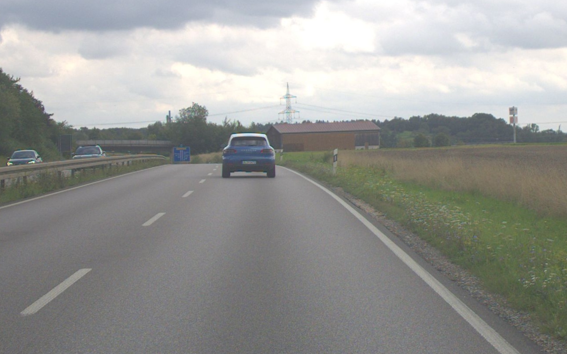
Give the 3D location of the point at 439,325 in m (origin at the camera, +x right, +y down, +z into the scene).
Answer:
(1.22, 1.16, 11.80)

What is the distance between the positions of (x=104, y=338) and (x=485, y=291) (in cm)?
469

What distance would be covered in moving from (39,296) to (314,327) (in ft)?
11.0

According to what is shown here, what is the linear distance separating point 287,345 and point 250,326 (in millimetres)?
1276

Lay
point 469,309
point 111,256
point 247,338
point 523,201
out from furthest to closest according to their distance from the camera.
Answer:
point 523,201, point 111,256, point 469,309, point 247,338

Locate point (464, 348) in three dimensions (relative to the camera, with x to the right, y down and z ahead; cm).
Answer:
(127, 119, 1060)

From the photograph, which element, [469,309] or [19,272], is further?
[19,272]

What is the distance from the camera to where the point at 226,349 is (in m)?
10.6

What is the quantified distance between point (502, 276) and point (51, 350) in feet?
20.7

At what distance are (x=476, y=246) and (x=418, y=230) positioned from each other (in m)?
5.23

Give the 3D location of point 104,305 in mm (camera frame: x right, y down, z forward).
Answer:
(-1561, 1114, 13174)

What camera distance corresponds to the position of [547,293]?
44.1 feet

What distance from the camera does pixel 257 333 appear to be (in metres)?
11.3

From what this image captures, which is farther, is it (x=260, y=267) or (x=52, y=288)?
(x=260, y=267)

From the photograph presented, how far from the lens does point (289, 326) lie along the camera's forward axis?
466 inches

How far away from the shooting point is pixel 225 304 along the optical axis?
13.3 metres

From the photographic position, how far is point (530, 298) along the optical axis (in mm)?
13448

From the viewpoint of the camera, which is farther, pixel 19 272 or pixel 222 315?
pixel 19 272

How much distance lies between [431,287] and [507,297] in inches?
38.9

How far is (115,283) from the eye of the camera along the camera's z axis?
1505cm

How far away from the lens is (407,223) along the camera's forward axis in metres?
25.2

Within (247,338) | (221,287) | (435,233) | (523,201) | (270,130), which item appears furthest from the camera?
(270,130)

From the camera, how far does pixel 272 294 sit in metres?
14.1
